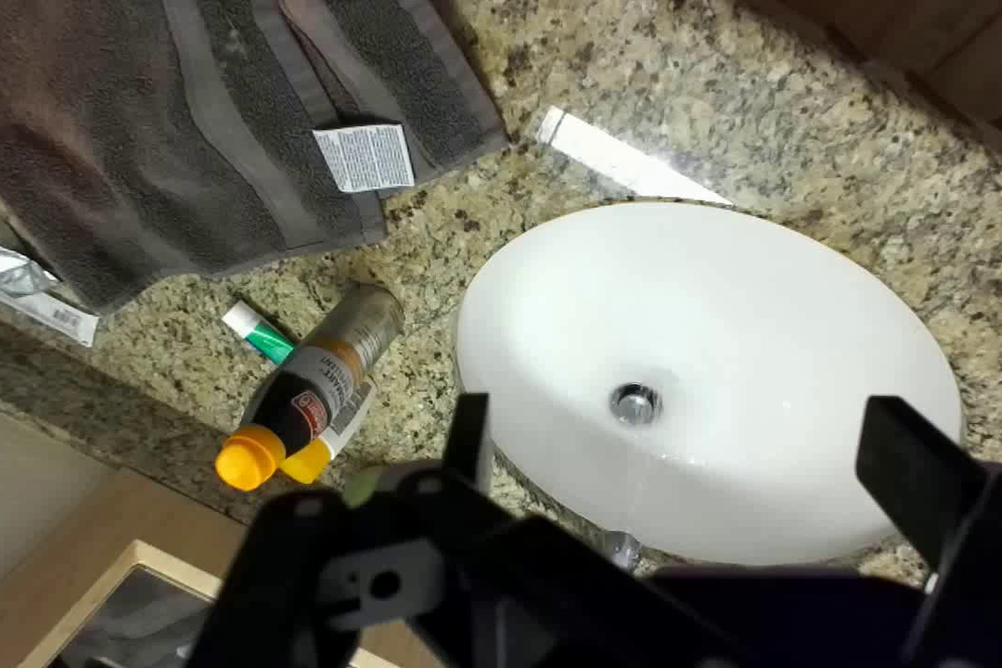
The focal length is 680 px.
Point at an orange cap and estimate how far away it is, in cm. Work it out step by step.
Location: (248, 459)
Edge pixels: (229, 483), (270, 429)
Apparent size = sqrt((270 - 229)**2 + (483 - 429)**2) = 68 px
True size ~ 3.9 cm
Depth = focal length * true size / apparent size = 680 * 3.9 / 68 = 39.0 cm
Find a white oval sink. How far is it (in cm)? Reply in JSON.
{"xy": [749, 307], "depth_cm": 50.4}
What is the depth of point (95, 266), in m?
0.544
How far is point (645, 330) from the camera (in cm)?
54.4
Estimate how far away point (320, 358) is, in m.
0.465
